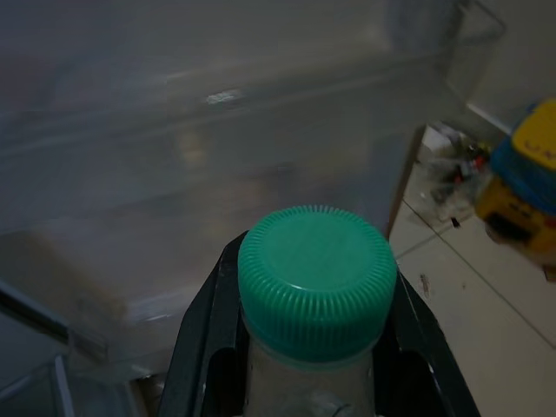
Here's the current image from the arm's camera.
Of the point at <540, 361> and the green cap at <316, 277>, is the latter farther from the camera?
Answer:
No
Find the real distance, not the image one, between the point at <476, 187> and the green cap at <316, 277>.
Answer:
45.9 inches or so.
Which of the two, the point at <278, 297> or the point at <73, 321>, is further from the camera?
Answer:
It's the point at <73, 321>.
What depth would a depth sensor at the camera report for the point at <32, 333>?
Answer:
Its depth is about 18.9 inches.
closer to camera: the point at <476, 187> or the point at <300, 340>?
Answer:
The point at <300, 340> is nearer.
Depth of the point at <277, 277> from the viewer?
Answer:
The camera is 2.4 inches from the point at <277, 277>.
